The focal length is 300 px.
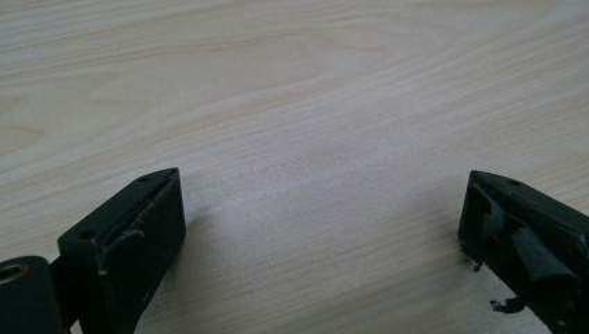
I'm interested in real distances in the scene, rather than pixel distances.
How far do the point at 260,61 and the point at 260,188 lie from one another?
62 millimetres

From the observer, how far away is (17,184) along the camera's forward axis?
11.2cm

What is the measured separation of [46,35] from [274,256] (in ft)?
0.505

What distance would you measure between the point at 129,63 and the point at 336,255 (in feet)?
0.405

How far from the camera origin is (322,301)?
0.309ft

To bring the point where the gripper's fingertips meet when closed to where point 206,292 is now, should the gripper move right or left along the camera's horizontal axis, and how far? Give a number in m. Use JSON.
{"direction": "left", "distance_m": 0.038}

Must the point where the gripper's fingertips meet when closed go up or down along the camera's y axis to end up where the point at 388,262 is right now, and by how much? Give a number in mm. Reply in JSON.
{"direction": "down", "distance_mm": 24}

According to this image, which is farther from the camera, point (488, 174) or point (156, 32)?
point (156, 32)

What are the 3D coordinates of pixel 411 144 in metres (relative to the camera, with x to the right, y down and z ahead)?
(0.046, -0.009, 0.118)

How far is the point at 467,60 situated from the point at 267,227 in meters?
0.116

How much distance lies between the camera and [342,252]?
0.329ft

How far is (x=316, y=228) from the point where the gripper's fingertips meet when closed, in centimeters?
1.7

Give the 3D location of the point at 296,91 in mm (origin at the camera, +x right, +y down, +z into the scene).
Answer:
(1, -33, 129)

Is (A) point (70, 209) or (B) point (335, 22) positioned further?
(B) point (335, 22)

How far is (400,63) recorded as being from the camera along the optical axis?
0.135 meters

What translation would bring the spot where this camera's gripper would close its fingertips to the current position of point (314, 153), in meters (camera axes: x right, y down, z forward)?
(-0.002, -0.013, 0.003)

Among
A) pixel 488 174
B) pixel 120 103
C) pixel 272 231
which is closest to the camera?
pixel 488 174

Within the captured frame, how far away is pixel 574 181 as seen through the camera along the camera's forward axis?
0.109 metres

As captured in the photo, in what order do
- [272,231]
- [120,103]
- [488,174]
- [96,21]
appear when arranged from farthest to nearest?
1. [96,21]
2. [120,103]
3. [272,231]
4. [488,174]

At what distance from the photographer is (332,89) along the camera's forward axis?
5.10 inches

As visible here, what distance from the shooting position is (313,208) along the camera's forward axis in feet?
0.351

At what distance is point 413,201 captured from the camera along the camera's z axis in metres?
0.108

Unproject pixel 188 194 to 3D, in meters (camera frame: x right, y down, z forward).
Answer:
(-0.039, 0.010, 0.110)

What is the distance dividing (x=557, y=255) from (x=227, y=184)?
0.094 m

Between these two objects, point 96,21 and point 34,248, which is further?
point 96,21

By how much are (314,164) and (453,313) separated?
0.215 ft

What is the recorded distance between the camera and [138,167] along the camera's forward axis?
11.4cm
